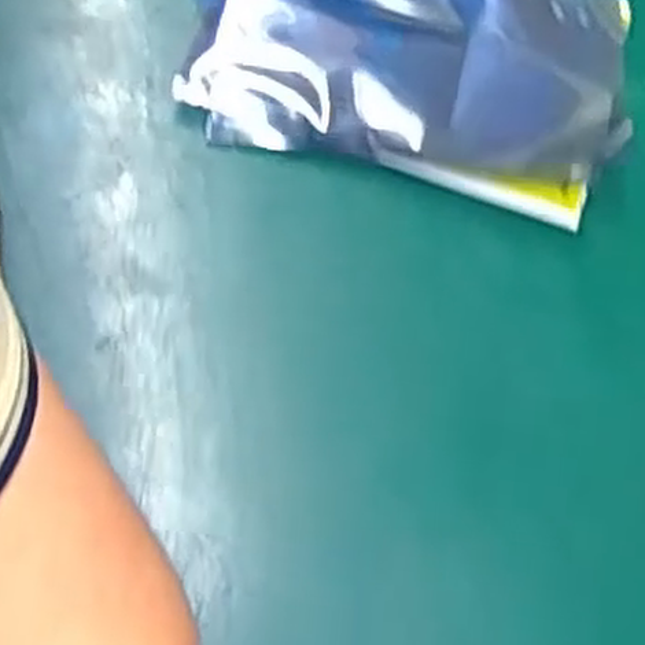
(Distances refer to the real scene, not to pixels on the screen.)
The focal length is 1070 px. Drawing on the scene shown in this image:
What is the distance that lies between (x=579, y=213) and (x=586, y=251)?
14mm

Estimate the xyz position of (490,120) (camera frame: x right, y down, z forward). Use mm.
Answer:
(59, -72, 389)

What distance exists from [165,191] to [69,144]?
0.038 m

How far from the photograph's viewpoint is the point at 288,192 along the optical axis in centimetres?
36.4

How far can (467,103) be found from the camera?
0.390 m

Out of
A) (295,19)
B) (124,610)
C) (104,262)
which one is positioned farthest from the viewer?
(295,19)

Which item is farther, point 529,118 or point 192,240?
point 529,118

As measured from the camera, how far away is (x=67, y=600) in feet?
0.722

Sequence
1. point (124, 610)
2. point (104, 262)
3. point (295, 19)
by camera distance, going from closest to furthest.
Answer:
point (124, 610) < point (104, 262) < point (295, 19)

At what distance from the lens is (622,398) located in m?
0.361

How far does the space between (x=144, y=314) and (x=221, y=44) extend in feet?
0.337

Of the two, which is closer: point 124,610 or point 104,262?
point 124,610

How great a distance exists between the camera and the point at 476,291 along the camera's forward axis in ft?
1.192

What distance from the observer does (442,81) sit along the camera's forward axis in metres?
0.391

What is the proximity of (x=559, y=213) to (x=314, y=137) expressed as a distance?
88mm

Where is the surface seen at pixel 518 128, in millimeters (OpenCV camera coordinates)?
(68, -69, 390)

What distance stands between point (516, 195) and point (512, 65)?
52 millimetres

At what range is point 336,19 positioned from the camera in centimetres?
38.8

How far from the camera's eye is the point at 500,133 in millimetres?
389

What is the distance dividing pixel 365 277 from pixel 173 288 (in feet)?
0.210

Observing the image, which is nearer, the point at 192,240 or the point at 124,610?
the point at 124,610

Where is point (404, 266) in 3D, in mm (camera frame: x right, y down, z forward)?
(26, -19, 361)

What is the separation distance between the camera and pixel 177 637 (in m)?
0.243
